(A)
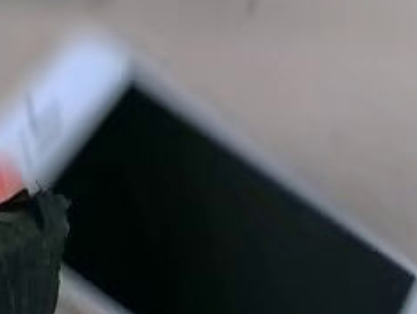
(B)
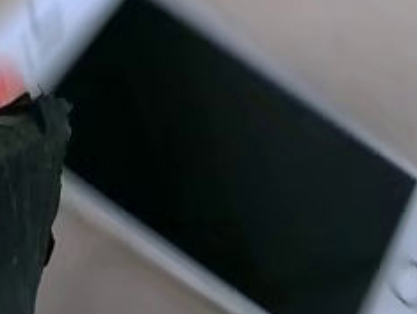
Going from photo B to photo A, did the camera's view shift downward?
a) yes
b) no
b
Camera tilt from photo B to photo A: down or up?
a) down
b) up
b
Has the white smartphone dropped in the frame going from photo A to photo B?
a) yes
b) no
b
